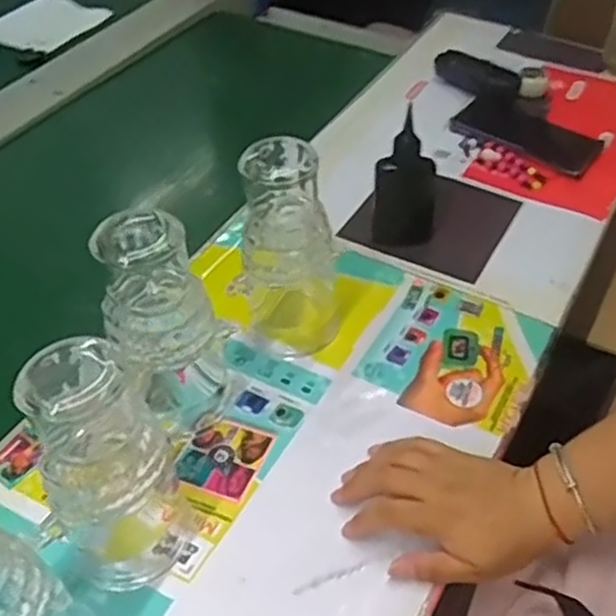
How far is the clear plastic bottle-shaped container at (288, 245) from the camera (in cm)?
56.8
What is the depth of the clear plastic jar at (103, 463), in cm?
43.3
